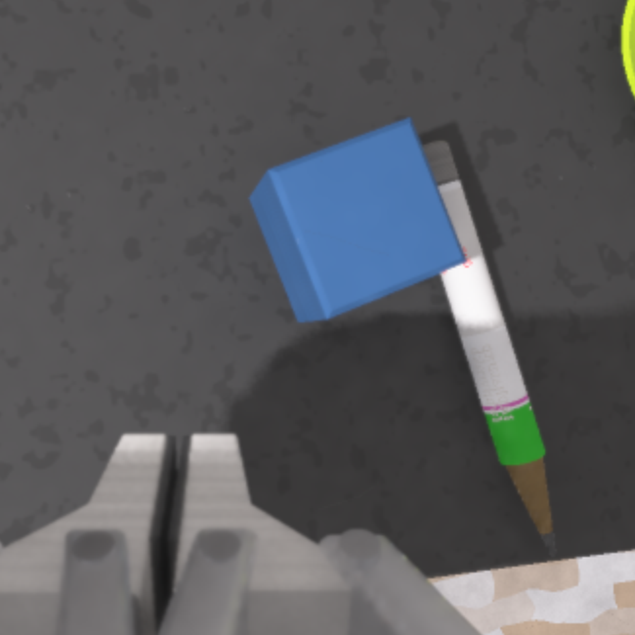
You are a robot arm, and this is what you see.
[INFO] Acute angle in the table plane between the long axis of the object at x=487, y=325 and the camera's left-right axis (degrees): 72 deg
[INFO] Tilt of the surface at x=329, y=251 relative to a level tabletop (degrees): 0 deg
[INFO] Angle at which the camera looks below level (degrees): 77 deg
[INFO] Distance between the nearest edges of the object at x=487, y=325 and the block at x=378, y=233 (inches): 0.2 inches
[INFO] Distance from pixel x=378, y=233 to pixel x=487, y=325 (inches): 2.0 inches
